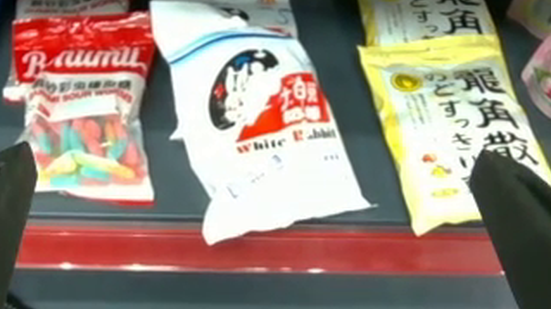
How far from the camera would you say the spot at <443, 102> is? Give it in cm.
50.3 cm
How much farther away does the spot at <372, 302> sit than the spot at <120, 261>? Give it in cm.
36.3 cm
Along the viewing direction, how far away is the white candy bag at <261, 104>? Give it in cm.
45.6 cm
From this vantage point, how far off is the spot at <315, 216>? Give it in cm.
44.0 cm
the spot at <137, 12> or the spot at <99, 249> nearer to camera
the spot at <99, 249>
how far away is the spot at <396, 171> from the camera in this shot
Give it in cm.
48.4 cm
